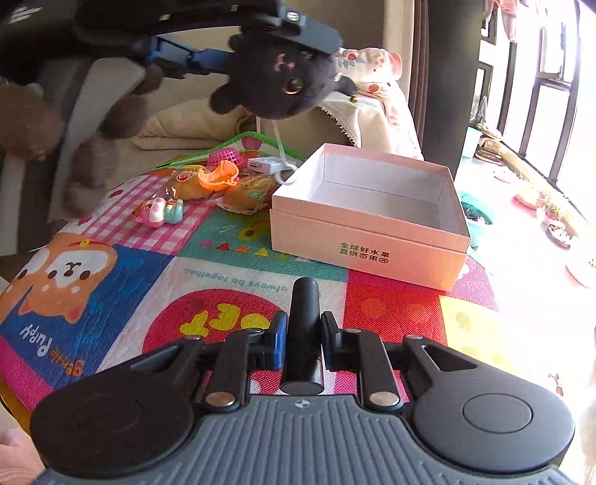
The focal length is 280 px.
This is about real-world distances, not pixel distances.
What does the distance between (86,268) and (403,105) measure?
75.4cm

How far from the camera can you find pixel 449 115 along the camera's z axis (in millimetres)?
823

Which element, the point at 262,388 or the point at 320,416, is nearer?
the point at 320,416

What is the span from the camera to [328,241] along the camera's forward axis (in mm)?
271

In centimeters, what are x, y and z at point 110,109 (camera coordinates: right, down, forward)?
(-9.0, -6.7, 9.4)

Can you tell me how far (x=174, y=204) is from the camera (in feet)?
1.080

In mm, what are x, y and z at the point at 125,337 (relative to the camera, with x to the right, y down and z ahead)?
(-158, 76, 203)

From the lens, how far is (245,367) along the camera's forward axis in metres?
0.068

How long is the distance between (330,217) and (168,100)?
4.095 ft

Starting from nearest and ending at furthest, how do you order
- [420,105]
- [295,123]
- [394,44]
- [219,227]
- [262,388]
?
[262,388] < [219,227] < [295,123] < [394,44] < [420,105]

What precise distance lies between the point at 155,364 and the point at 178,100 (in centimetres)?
134.2

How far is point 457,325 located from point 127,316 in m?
0.312

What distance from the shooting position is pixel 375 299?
0.820 ft

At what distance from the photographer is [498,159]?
2.393 m

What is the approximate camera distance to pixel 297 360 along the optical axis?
9.6 centimetres

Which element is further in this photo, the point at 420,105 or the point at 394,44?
the point at 420,105

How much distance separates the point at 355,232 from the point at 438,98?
84.6cm

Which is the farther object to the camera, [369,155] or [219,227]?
[369,155]

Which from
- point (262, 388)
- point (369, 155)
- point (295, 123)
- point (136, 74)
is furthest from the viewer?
point (295, 123)

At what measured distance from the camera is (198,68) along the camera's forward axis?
150 millimetres

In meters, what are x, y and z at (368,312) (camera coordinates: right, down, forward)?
(0.059, 0.054, 0.237)

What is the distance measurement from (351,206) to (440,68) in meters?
0.757

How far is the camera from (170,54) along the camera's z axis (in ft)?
0.421
